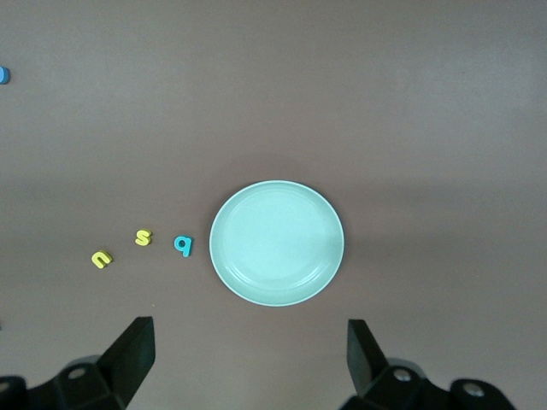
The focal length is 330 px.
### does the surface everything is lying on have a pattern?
no, it looks plain and smooth with just some soft shading.

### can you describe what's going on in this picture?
a round plate with nothing on it sits on a plain greyish surface, with a few small colourful letter shapes to its left. two dark gripper fingers poke in from the bottom corners, and a bit of something blue shows at the left edge.

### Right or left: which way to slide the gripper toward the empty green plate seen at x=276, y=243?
right

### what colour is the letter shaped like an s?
it's yellow.

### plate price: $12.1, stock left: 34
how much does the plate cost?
$12.1

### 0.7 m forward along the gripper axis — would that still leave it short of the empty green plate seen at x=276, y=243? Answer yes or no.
no

